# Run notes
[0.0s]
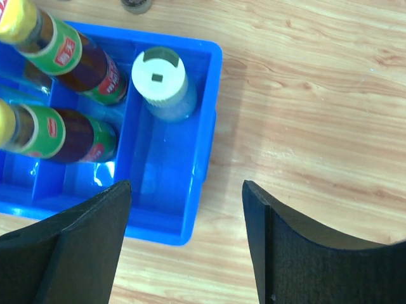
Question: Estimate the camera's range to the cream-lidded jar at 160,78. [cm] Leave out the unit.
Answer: 23.3

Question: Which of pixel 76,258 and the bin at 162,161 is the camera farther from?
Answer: bin at 162,161

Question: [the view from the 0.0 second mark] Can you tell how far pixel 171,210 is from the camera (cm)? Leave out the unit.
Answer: 34.1

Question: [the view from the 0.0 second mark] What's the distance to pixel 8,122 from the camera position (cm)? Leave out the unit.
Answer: 15.7

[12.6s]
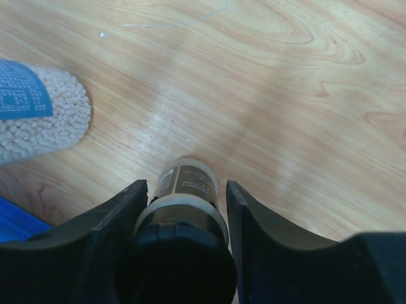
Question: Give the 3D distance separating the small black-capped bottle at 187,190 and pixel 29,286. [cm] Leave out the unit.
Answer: 7.2

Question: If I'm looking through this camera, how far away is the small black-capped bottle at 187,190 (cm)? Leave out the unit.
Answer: 11.6

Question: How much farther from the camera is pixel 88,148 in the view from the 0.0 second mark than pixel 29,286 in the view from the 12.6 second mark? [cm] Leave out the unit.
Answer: 20.4

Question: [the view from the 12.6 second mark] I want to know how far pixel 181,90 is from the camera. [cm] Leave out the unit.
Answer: 18.1

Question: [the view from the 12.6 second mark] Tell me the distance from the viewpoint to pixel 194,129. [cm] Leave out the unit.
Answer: 18.5

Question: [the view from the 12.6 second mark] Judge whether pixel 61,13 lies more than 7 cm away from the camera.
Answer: yep

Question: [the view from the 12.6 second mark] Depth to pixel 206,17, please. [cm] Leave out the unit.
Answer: 16.9

